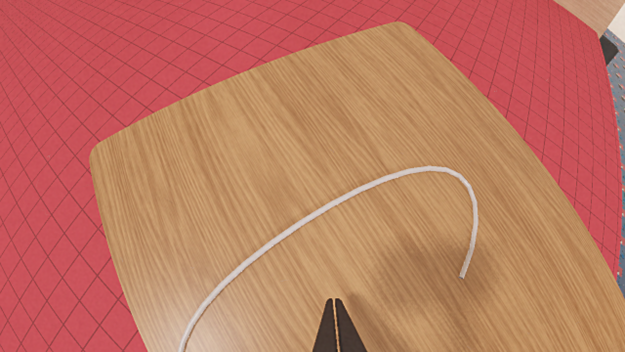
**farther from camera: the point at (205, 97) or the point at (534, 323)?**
the point at (205, 97)

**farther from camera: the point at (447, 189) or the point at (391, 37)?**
the point at (391, 37)

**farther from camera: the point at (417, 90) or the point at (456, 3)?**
the point at (456, 3)

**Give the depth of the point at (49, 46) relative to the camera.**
26.9 centimetres

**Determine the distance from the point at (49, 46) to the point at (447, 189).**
46.7 centimetres

